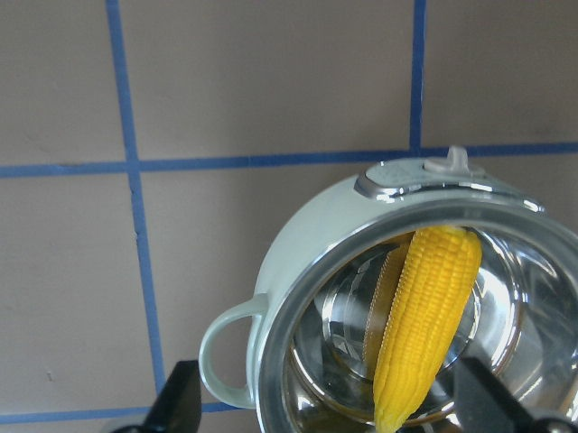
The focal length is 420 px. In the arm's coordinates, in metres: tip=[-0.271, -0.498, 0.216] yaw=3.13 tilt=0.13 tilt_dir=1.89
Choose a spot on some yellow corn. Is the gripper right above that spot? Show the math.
Yellow corn: pixel (444, 254)
Going straight down, the gripper lands at: (307, 286)
Offset right in the picture ≈ 0.097 m
Offset up in the picture ≈ 0.003 m
Picture right, in the arm's axes = (cos(yaw), sin(yaw)) = (cos(3.13), sin(3.13)) = (-1.000, 0.012)
Picture up, in the arm's axes = (-sin(yaw), cos(yaw)) = (-0.012, -1.000)
Move = offset right * picture right + offset up * picture up = 0.097 * (-1.000, 0.012) + 0.003 * (-0.012, -1.000) = (-0.097, -0.002) m
Target = tip + move = (-0.271, -0.498) + (-0.097, -0.002) = (-0.368, -0.500) m
Length of the move = sqrt((-0.097)^2 + (-0.002)^2) = 0.097 m
Lined up (within 0.02 m)? 0.097 >= 0.02, so no
